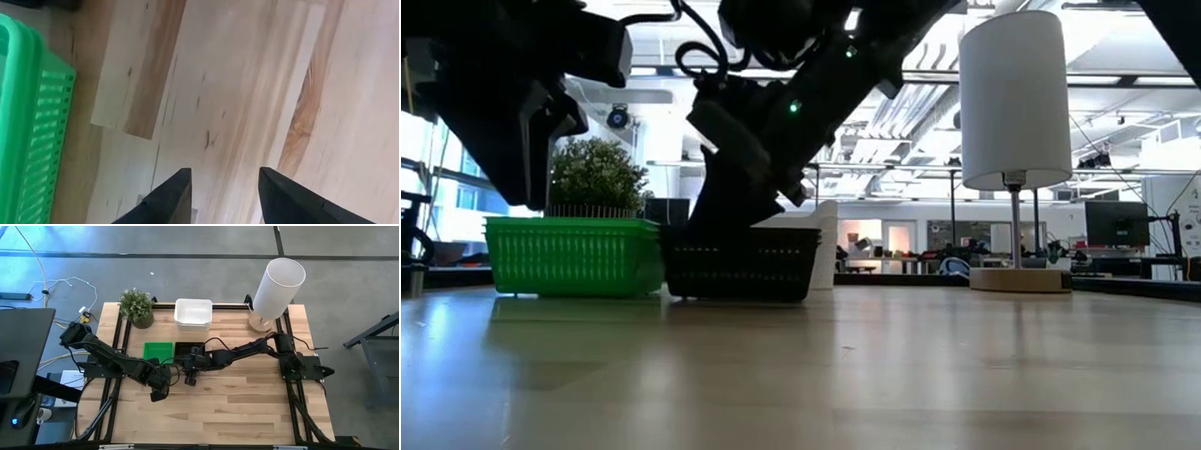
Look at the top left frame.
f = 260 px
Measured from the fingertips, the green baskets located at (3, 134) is 0.10 metres away.
